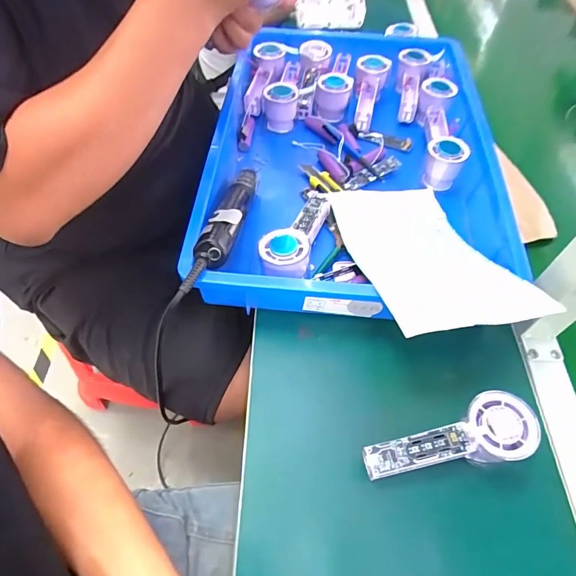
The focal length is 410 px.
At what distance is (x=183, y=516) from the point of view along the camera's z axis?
49.0cm

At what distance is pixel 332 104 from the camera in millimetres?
680

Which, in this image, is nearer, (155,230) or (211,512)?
(211,512)

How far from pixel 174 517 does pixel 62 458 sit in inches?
7.75

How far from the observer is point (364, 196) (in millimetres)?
587

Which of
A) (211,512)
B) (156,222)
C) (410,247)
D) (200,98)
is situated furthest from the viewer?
(200,98)

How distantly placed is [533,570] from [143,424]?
3.369 feet

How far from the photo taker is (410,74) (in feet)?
2.382

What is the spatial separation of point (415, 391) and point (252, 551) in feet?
0.737

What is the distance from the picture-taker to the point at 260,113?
682 millimetres

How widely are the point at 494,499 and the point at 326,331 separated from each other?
0.226 meters

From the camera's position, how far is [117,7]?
46.9 cm

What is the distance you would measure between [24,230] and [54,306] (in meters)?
0.250

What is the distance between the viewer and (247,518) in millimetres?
403

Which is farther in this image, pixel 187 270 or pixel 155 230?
pixel 155 230

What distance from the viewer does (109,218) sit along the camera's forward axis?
0.601m

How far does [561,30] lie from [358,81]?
0.851m

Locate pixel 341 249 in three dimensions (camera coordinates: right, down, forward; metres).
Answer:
(0.067, -0.049, 0.520)

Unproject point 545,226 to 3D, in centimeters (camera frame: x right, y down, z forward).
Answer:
(35.9, -8.6, 57.8)

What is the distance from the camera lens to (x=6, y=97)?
344 millimetres

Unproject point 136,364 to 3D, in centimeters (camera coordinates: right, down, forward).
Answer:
(-21.2, 10.7, 57.9)

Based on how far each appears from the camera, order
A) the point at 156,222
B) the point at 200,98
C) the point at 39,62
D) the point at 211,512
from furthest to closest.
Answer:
the point at 200,98, the point at 156,222, the point at 211,512, the point at 39,62

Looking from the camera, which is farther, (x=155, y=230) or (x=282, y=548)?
(x=155, y=230)
